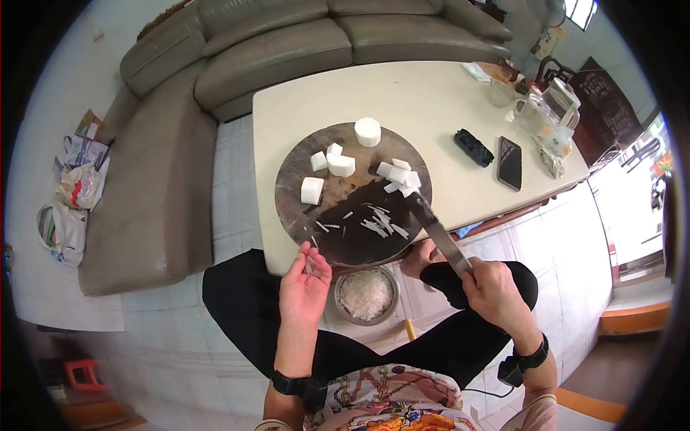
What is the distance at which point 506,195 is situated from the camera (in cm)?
43.1

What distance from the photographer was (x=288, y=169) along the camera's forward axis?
43.8 cm

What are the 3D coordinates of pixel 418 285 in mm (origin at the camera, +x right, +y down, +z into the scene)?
(307, 240, 856)

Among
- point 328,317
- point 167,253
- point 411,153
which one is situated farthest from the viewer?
point 328,317

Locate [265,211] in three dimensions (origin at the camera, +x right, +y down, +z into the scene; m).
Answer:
(-0.170, -0.034, 0.463)

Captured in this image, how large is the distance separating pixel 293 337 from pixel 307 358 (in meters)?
0.048

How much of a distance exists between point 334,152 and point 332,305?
586 millimetres

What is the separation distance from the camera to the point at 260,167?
49.8cm

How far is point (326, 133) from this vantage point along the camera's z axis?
463mm

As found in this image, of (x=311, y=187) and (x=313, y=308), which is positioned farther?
(x=311, y=187)

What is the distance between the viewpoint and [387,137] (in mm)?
450

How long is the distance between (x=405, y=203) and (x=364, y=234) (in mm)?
99

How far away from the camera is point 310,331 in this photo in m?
0.297

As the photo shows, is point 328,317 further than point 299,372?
Yes

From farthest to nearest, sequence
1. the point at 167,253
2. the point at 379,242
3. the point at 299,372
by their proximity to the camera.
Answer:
the point at 167,253, the point at 379,242, the point at 299,372

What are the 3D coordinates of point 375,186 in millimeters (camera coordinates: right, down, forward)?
(60, -79, 417)

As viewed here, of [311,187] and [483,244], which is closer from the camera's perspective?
[311,187]

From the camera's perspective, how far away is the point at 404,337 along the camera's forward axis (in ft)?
2.583

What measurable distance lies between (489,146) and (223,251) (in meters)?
1.099

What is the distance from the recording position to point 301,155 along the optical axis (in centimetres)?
44.6

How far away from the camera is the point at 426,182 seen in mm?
410

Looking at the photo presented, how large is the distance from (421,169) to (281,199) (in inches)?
11.21

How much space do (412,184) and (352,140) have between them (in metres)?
0.160
